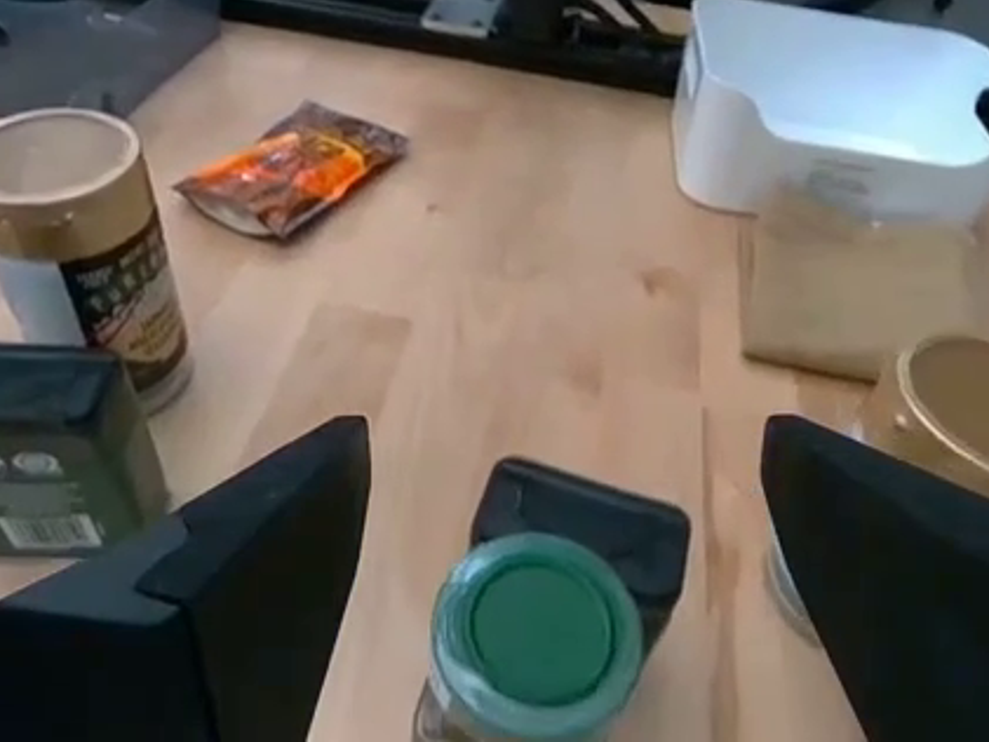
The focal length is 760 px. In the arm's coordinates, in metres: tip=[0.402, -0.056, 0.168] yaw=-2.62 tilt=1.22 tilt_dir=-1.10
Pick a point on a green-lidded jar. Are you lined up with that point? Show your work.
Green-lidded jar: at (539, 651)
Going straight down, the gripper lands at: (500, 669)
Gap right in the picture ≈ 0.008 m
Gap up in the picture ≈ 0.004 m
Picture right, in the arm's axes = (cos(yaw), sin(yaw)) = (cos(-2.62), sin(-2.62)) = (-0.867, -0.498)
Picture up, in the arm's axes = (-sin(yaw), cos(yaw)) = (0.498, -0.867)
Move = gap right · picture right + gap up · picture up = 0.008 · (-0.867, -0.498) + 0.004 · (0.498, -0.867) = (-0.005, -0.007) m
Goal = tip + move = (0.402, -0.056) + (-0.005, -0.007) = (0.397, -0.063) m
Length of the move = √((-0.005)² + (-0.007)²) = 0.009 m
Lined up (within 0.02 m)? 0.009 < 0.02, so yes
